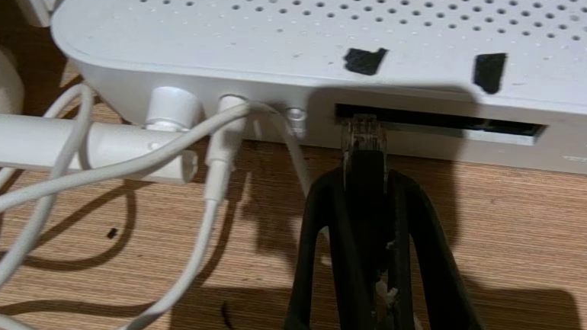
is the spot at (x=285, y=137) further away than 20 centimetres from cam Nope.
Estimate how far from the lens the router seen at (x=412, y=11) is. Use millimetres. About 133 millimetres.
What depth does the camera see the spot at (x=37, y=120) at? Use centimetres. About 14.2 centimetres.
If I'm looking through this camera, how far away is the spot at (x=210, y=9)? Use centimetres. About 13.8 centimetres.
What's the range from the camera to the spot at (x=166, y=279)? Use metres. About 0.143 metres.
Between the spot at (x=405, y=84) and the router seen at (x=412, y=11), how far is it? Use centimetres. About 2.3 centimetres.
